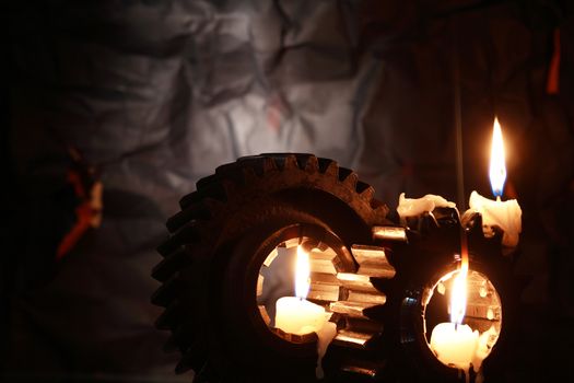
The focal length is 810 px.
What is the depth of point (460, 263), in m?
0.328
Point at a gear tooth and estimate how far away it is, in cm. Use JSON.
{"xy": [188, 216], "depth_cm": 30.3}
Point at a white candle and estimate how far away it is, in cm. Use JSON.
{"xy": [498, 207], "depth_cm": 35.0}
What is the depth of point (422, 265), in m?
0.323
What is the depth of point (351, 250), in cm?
32.9
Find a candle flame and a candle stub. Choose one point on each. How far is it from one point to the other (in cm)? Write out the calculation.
Candle flame: at (496, 161), depth ≈ 36.7 cm
Candle stub: at (421, 205), depth ≈ 34.0 cm
Offset in the image plane ≈ 4.3 cm
Depth offset = 36.7 - 34.0 = 2.7 cm
Straight-line distance = √(offset in the image plane² + depth offset²) = √(4.3² + 2.7²) = 5.1 cm
